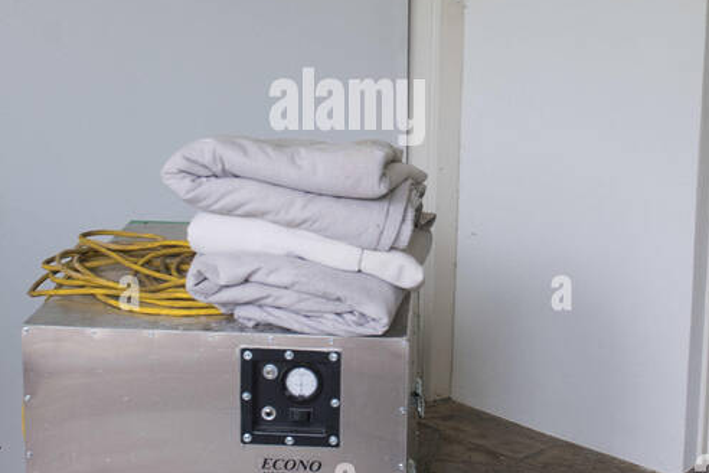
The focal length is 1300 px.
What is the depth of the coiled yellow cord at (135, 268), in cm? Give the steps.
Edges: (32, 285), (219, 313)
Physical size ≈ 35.7 cm
Size in pixels = √((219 − 32)² + (313 − 285)²) = 189 px
Depth = focal length × physical size ÷ size in pixels = 1300 × 35.7 ÷ 189 = 245.6 cm
